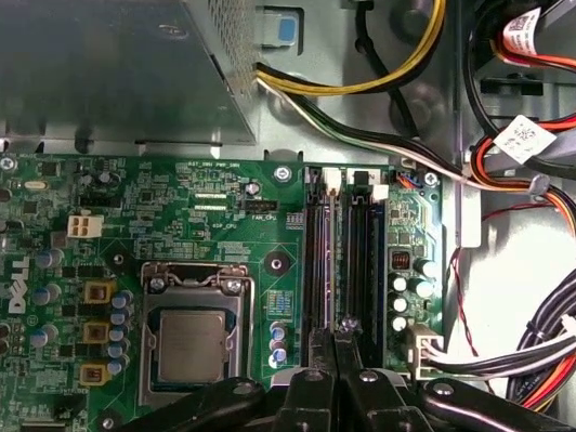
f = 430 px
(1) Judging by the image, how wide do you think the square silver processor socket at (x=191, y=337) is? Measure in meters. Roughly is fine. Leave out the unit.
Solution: 0.03
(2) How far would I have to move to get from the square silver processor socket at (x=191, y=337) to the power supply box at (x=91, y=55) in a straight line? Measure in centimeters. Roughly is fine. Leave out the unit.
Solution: 14
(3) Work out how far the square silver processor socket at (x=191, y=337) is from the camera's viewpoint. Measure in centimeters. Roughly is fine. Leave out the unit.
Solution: 20
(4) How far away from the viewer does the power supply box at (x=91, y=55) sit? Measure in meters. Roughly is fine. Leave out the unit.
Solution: 0.10
